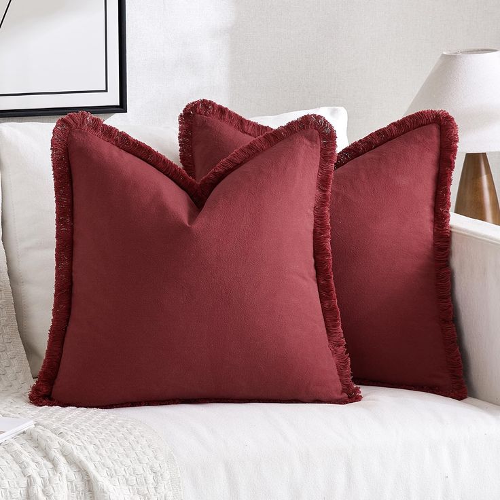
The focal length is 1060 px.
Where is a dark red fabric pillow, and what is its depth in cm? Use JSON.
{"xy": [193, 272], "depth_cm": 152.5}
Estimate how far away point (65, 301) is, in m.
1.584
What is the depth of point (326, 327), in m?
1.610
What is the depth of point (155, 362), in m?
1.517
